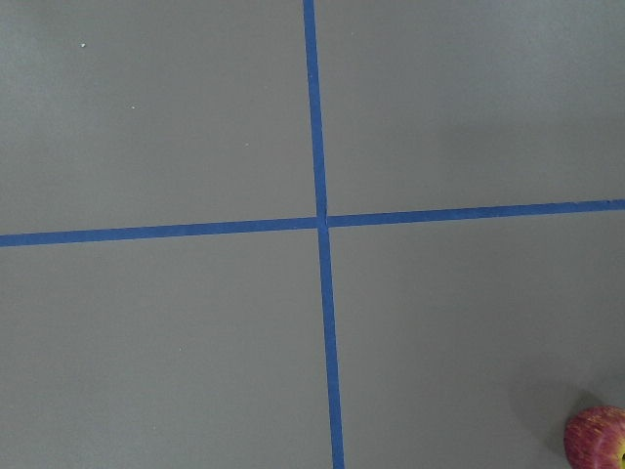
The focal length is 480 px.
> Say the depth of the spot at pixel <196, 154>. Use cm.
42.9 cm
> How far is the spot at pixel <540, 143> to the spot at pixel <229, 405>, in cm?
37.3 cm
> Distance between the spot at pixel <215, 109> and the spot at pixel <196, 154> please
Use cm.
4.4 cm
